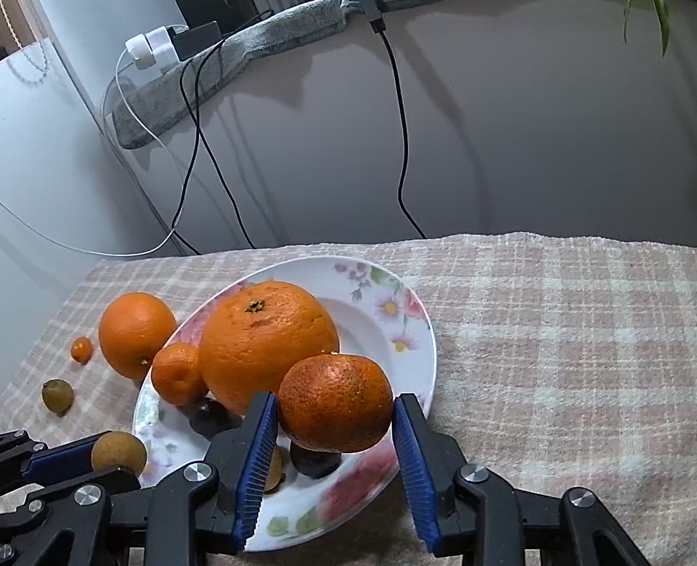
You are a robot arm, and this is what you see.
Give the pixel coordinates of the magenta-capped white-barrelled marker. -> Not in view.
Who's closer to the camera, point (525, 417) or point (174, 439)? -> Point (525, 417).
